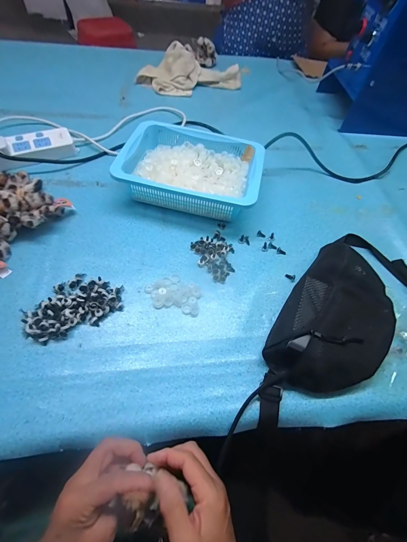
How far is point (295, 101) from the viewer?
0.845 m

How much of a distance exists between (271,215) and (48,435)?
519 mm

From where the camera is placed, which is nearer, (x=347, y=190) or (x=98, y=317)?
(x=98, y=317)

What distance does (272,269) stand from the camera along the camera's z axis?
496 millimetres

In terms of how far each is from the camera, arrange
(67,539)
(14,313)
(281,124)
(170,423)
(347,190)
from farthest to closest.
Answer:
(281,124) > (347,190) > (14,313) > (170,423) > (67,539)

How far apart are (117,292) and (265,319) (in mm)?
247

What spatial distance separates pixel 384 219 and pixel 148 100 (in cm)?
72.0

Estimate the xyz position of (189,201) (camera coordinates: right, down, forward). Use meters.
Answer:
(-0.028, -0.137, 0.527)

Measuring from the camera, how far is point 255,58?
99.0 cm

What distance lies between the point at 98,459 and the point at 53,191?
0.493 meters

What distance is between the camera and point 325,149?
0.703 metres

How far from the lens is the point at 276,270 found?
0.495 metres

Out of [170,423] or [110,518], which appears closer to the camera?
[110,518]

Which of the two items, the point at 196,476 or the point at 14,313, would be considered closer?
the point at 196,476

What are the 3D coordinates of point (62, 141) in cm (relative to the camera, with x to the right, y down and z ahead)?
(-32.3, -29.8, 61.4)

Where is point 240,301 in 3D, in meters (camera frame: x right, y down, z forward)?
(0.064, 0.053, 0.457)

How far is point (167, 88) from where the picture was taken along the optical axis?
808 mm

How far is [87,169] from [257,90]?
62.1 centimetres

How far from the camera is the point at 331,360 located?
0.367m

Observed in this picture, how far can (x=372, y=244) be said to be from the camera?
21.46 inches

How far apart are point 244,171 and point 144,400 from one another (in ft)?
1.588

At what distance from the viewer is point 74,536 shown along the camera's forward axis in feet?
0.795

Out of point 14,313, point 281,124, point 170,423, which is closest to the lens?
point 170,423
